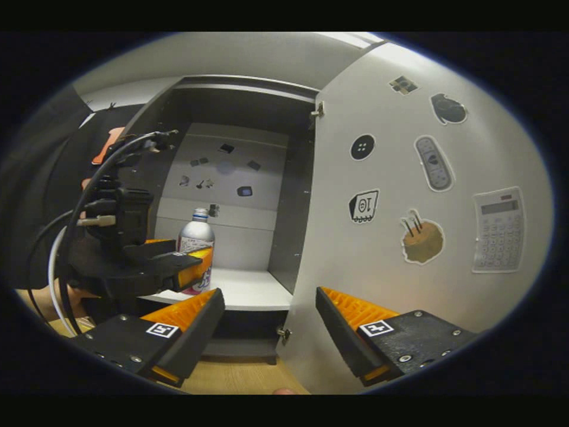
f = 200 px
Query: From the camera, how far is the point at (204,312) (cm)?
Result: Around 9.9 centimeters.
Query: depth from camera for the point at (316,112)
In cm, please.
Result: Around 37.8 centimeters.
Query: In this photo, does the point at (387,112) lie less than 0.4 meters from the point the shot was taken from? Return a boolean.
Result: True
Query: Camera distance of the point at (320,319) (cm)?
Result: Around 23.1 centimeters.
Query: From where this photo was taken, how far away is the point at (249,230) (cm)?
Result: Around 62.0 centimeters.
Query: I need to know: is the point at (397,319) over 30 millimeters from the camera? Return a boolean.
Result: True
